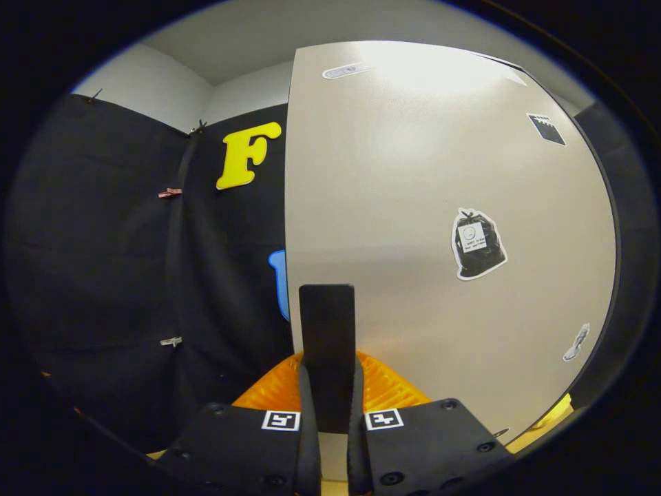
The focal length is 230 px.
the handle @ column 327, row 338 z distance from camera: 11 cm
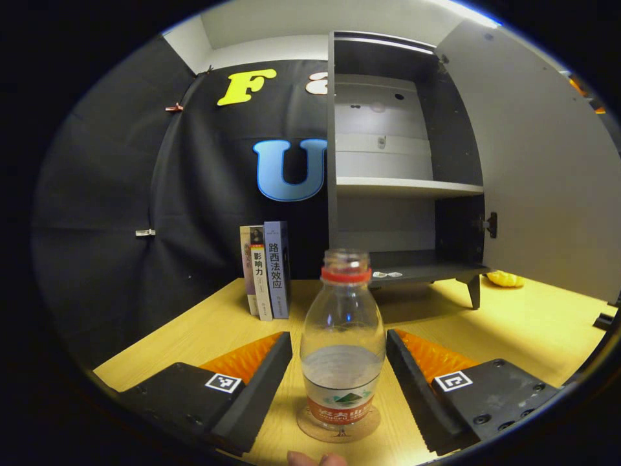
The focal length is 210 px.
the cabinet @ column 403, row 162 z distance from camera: 60 cm
